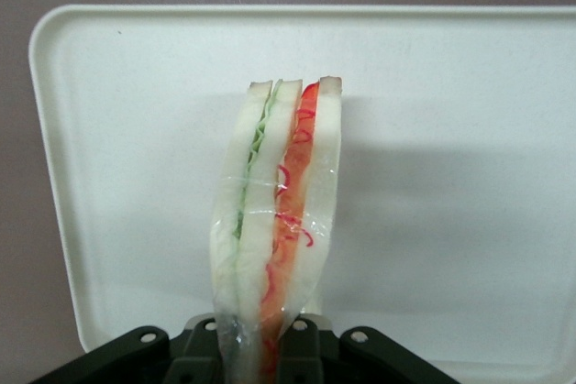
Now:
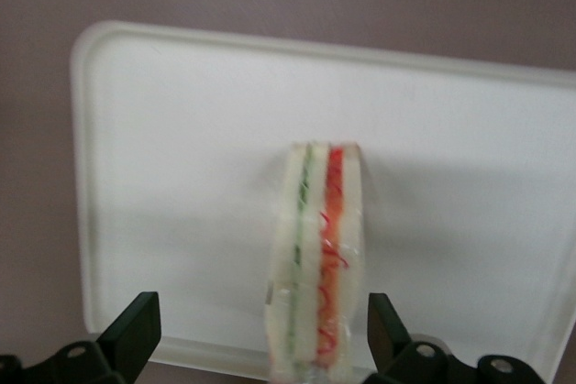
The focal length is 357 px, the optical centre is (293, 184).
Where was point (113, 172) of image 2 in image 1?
[87, 172]
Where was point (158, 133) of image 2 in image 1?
[131, 123]
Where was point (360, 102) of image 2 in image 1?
[349, 65]
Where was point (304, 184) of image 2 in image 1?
moved
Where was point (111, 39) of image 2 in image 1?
[66, 23]
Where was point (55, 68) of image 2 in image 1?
[7, 62]
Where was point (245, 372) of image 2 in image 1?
hidden
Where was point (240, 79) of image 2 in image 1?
[215, 53]
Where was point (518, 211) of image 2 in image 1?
[534, 168]
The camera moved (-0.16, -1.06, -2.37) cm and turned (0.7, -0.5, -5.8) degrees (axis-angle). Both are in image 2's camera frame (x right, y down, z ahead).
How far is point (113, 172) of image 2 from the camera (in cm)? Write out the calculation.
In image 1: (87, 172)
Lens distortion: small
Corrected for the turn = (87, 172) rotated by (-0.7, 0.5, 5.8) degrees = (93, 156)
Shift in x = 93 - 113 = -20 px
Pixels from centre = 93 - 293 = -200 px
Depth = (focal length * move right - pixels from centre * move ahead) / shift = (357 * (-0.16) - (-200) * (-2.37)) / (-20) = (-57.12 - 474) / (-20) = -531.12 / (-20) = 26.6 cm
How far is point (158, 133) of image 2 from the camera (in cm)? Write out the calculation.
In image 1: (131, 123)
Lens distortion: small
Corrected for the turn = (131, 123) rotated by (-0.7, 0.5, 5.8) degrees = (142, 112)
Shift in y = 112 - 133 = -21 px
Pixels from centre = 112 - 184 = -72 px
Depth = (focal length * move down - pixels from centre * move ahead) / shift = (357 * (-1.06) - (-72) * (-2.37)) / (-21) = (-378.42 - 170.64) / (-21) = -549.06 / (-21) = 26.1 cm
